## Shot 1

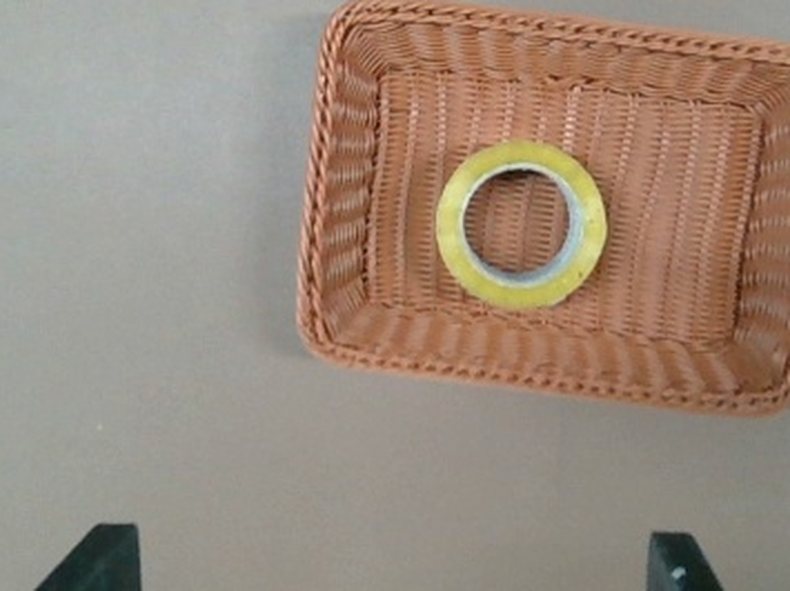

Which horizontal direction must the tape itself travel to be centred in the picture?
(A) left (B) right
A
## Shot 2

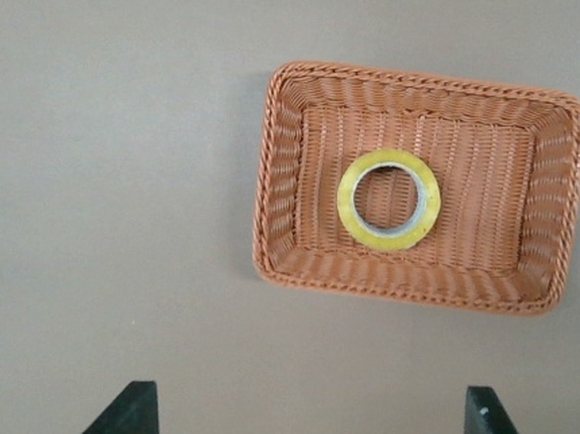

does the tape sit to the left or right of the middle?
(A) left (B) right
B
